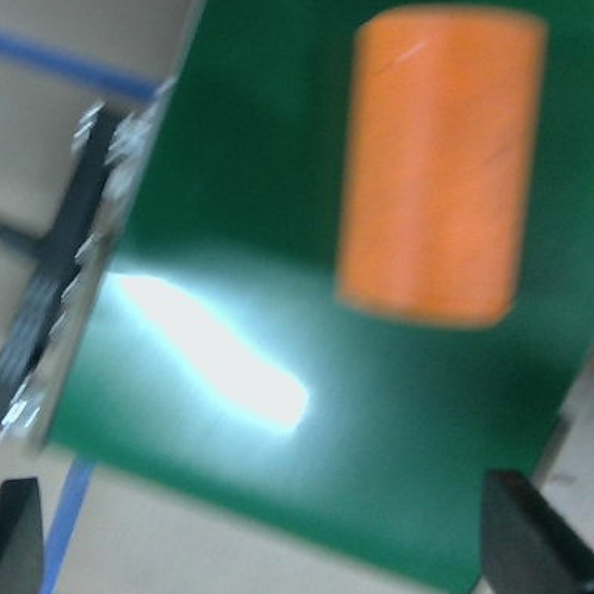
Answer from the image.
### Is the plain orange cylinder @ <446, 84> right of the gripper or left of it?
It's right for the plain orange cylinder @ <446, 84>.

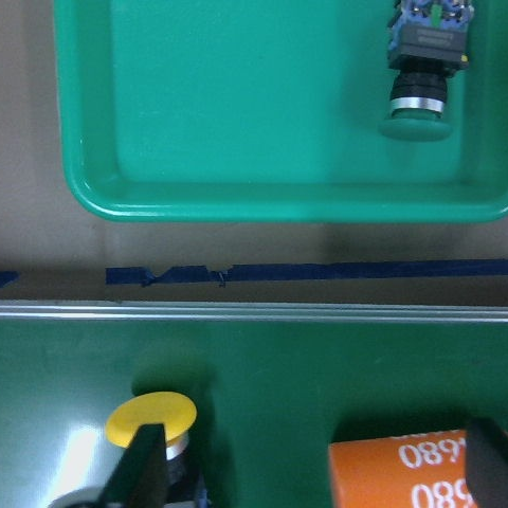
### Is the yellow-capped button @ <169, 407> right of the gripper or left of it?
It's left for the yellow-capped button @ <169, 407>.

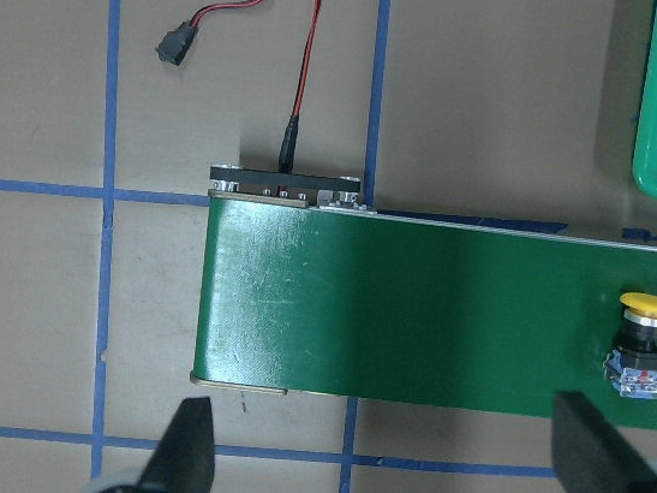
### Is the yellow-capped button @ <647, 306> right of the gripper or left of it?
It's right for the yellow-capped button @ <647, 306>.

